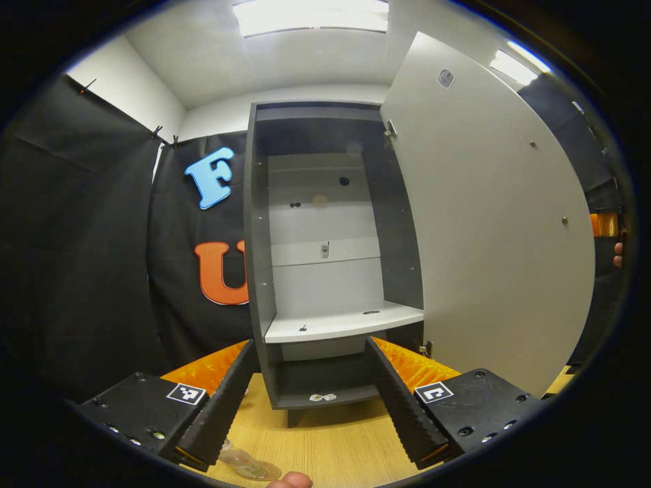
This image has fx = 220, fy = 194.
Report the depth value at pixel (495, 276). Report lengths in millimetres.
222 mm
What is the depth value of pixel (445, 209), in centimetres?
32.3 cm
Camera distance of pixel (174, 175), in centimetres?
77.9 cm
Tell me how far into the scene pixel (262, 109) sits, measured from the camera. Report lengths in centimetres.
42.0 cm
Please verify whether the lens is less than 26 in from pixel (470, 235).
yes
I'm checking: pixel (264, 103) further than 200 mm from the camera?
yes
